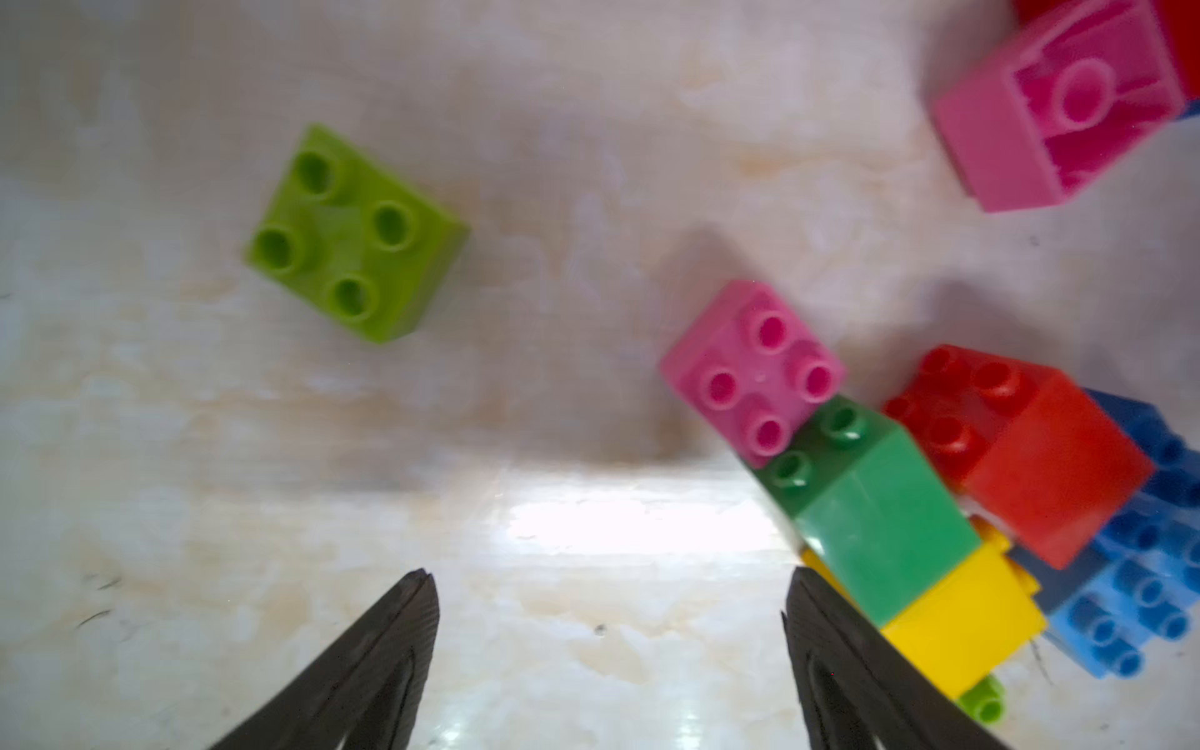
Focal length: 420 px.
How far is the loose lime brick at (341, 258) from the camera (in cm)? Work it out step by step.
Actual span ≈ 3.1 cm
Edge pixels: (312, 304), (395, 176)
Apparent span = √((395 − 312)² + (304 − 176)²) = 153 px
Distance = focal length × actual span / apparent span = 420 × 3.1 / 153 = 8.5 cm
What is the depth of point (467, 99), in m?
0.10
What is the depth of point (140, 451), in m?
0.11
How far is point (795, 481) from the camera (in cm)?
9.8
